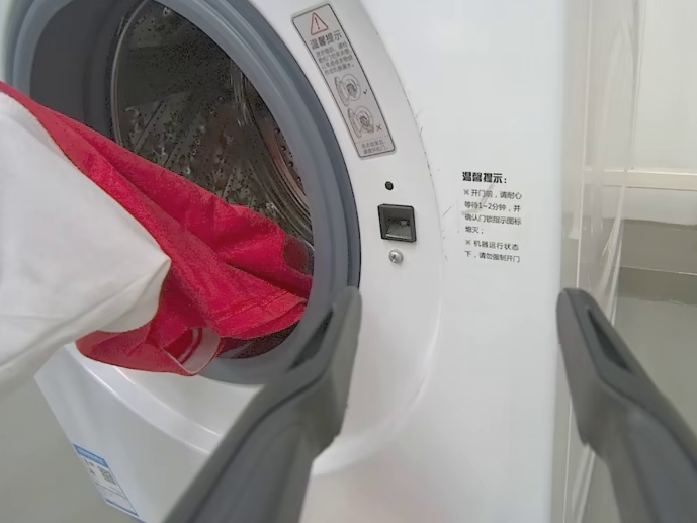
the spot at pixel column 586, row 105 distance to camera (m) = 0.219
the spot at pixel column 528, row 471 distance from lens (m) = 0.292
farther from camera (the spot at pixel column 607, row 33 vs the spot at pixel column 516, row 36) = spot at pixel column 607, row 33
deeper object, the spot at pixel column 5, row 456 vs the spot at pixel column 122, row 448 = spot at pixel column 5, row 456
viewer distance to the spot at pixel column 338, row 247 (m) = 0.317
